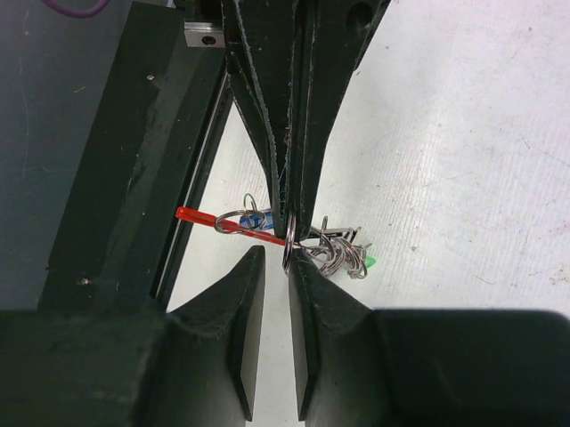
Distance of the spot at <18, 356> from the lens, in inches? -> 1.2 inches
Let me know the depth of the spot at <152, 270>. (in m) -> 0.380 meters
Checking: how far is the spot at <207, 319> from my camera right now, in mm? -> 74 millimeters
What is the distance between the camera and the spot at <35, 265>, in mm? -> 404 millimeters
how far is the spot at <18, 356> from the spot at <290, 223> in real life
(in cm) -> 10.6 centimeters
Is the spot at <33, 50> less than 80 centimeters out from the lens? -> Yes
